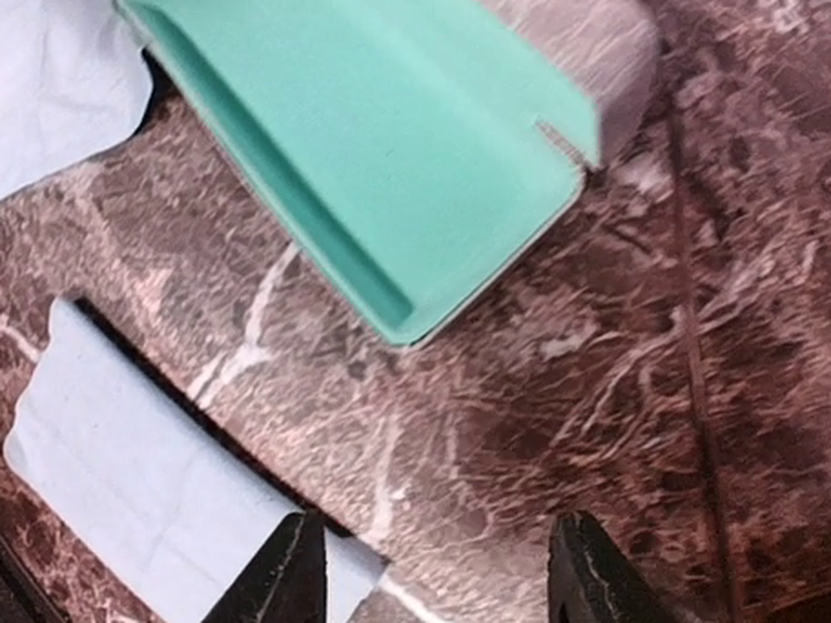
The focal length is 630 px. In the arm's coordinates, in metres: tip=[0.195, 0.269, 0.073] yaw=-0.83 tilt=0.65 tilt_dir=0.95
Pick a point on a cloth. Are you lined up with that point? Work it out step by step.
Cloth: pixel (166, 507)
Where the gripper would land if lowered vertically: (478, 466)
Gap right in the image ≈ -0.095 m
Gap up in the image ≈ -0.020 m
Image right, in the arm's axes = (cos(yaw), sin(yaw)) = (cos(-0.83), sin(-0.83)) = (0.675, -0.738)
Image up, in the arm's axes = (-sin(yaw), cos(yaw)) = (0.738, 0.675)
Move = gap right × image right + gap up × image up = -0.095 × (0.675, -0.738) + (-0.020) × (0.738, 0.675) = (-0.079, 0.057) m
Goal = tip + move = (0.195, 0.269) + (-0.079, 0.057) = (0.116, 0.326) m
Length of the move = √((-0.079)² + 0.057²) = 0.097 m
Lined up (within 0.02 m)? 0.097 ≥ 0.02, so no
